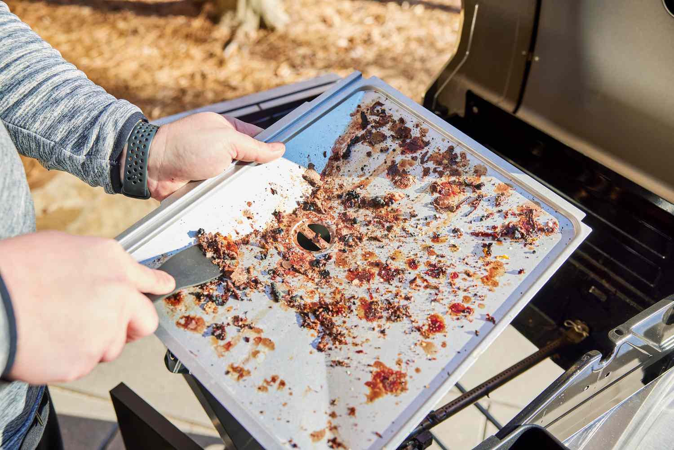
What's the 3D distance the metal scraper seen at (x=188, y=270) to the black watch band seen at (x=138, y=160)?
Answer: Approx. 13.6 cm
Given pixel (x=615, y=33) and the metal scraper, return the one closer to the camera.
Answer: The metal scraper
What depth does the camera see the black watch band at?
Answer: Approx. 68.7 cm
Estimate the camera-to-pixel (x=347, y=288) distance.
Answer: Approx. 63.9 cm
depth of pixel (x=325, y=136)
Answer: Approx. 73.8 cm
